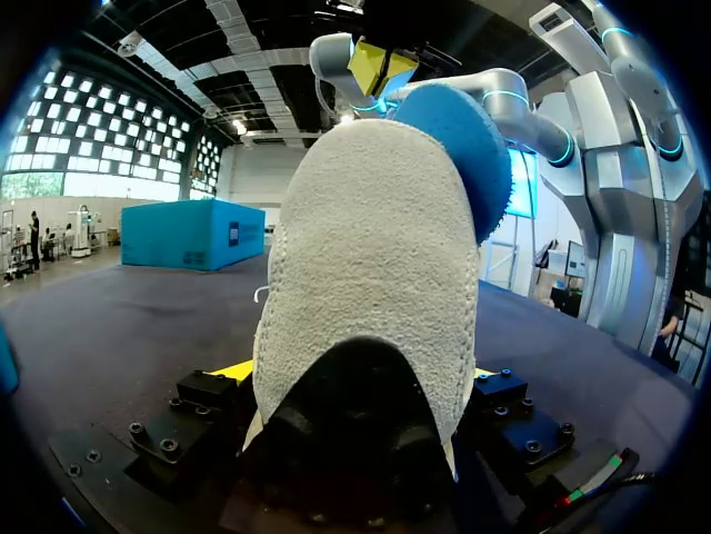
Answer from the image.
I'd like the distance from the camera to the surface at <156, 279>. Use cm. 29.1cm.
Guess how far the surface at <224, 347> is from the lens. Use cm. 15.6cm.
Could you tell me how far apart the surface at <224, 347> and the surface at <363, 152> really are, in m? 0.167m.
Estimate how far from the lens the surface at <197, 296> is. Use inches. 10.0in.
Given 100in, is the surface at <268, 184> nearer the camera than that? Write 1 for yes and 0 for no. 0
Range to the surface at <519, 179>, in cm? 161.7cm.
